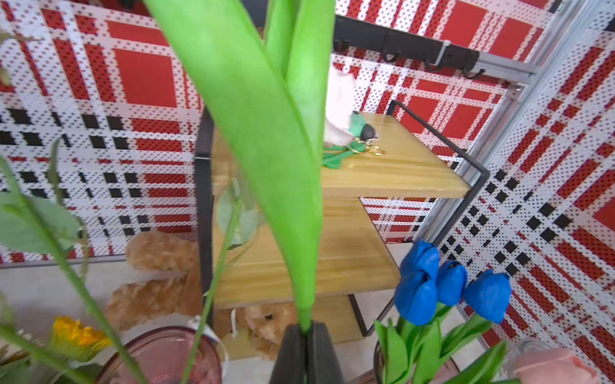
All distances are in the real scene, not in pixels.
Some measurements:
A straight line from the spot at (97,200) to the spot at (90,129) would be 14.3 cm long.
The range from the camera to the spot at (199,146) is 18.4 cm.
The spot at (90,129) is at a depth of 37.6 cm.
